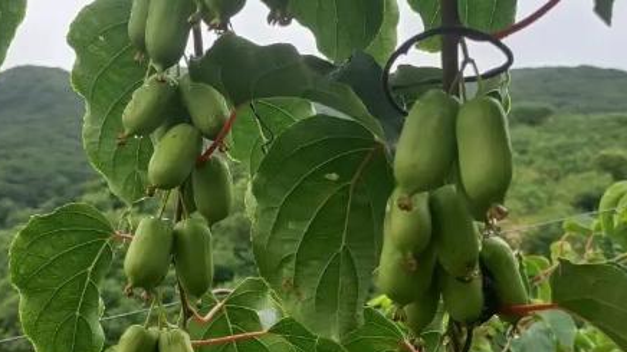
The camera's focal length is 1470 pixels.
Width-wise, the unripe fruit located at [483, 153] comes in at 1.5 centimetres.
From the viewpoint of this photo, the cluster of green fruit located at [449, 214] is 45.5 centimetres away.
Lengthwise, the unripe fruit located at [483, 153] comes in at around 3.5 centimetres.
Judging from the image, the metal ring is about 3.9 centimetres long.
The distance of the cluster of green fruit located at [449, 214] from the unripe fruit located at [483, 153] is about 2.6 centimetres.
